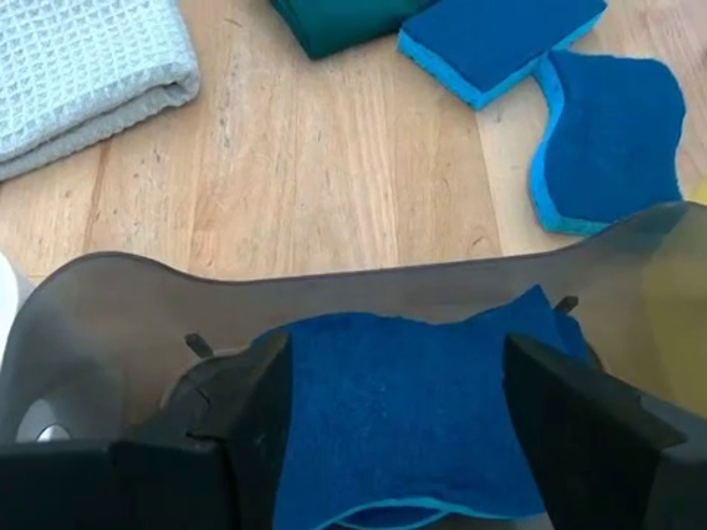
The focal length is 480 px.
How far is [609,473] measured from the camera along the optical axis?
68mm

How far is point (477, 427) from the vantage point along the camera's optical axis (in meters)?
0.140

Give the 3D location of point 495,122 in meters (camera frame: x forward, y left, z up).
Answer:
(0.250, -0.074, 0.074)

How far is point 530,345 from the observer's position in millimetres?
95

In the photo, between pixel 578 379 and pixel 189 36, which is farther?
pixel 189 36

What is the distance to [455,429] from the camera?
5.53 inches

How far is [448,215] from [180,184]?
5.09 inches

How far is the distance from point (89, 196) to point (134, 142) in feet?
0.119

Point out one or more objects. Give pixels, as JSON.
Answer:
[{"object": "blue sponge", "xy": [398, 390]}]

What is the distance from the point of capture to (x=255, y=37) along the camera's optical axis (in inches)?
10.81

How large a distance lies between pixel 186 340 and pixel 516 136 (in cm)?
18.7

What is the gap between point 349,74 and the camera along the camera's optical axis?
0.864ft

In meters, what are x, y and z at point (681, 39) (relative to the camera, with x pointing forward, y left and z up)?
(0.280, -0.194, 0.134)

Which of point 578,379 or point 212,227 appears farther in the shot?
point 212,227

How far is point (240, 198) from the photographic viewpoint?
0.228 meters

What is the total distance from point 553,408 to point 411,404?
64 millimetres

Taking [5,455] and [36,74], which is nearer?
[5,455]

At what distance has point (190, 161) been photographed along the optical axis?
0.237 meters
